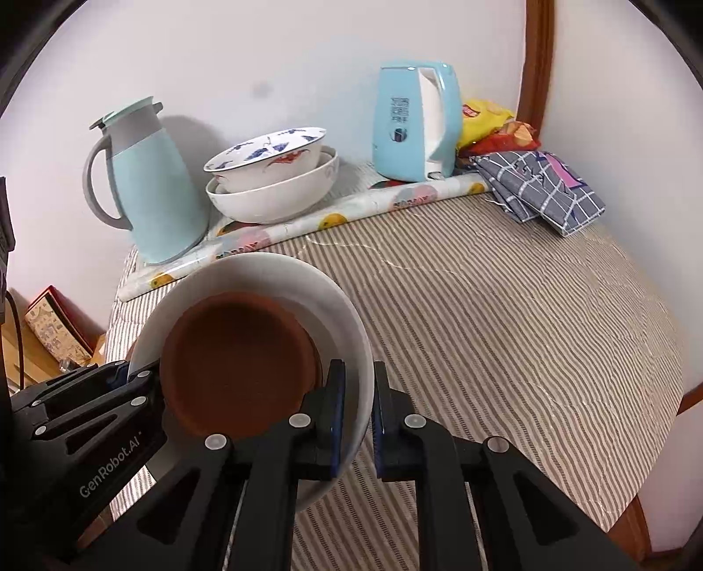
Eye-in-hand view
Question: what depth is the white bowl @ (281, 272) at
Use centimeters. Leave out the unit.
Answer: 12.9

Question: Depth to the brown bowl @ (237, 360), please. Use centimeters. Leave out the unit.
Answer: 11.8

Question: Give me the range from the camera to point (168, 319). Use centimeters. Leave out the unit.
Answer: 11.9

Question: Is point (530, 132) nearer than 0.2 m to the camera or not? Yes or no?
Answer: no

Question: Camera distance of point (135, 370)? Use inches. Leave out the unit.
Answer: 3.9

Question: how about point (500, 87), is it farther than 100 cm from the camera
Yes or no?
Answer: no

